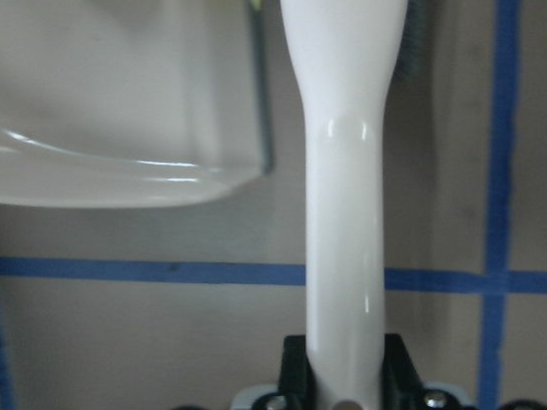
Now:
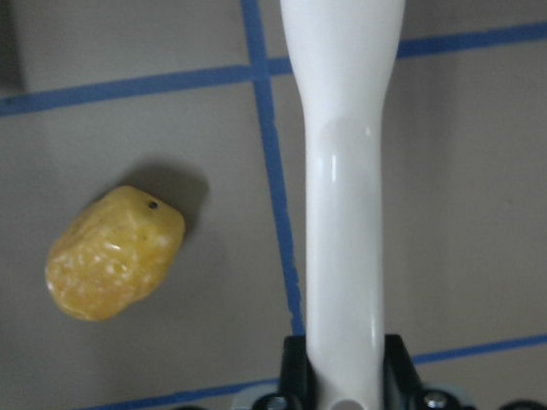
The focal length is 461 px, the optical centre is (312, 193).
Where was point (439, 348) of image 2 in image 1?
out of view
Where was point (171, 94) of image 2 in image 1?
hidden
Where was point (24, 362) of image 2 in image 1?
out of view
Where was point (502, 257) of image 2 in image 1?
out of view
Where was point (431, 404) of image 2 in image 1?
on the gripper
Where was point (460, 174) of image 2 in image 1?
out of view
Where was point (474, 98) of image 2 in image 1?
out of view
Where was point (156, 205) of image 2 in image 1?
out of view
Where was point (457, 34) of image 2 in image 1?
out of view
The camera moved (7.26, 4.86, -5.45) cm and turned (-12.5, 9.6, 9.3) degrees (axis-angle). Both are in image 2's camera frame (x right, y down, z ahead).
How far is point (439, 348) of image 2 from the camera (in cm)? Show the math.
Match in image 1: out of view, so can't triangulate
Depth: about 36.0 cm
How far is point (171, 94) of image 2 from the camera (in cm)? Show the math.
Match in image 1: hidden, so can't triangulate
Depth: about 26.1 cm
